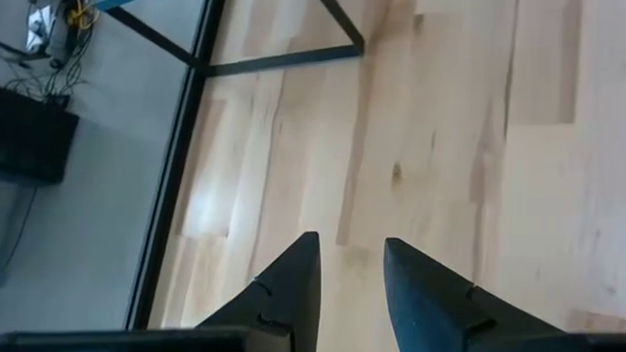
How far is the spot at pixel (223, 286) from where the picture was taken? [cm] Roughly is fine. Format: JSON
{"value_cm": 40}
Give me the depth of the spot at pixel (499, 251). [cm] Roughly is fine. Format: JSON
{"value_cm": 27}
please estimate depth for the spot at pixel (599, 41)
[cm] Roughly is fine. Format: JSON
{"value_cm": 27}
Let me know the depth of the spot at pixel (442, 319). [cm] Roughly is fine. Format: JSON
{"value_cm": 7}
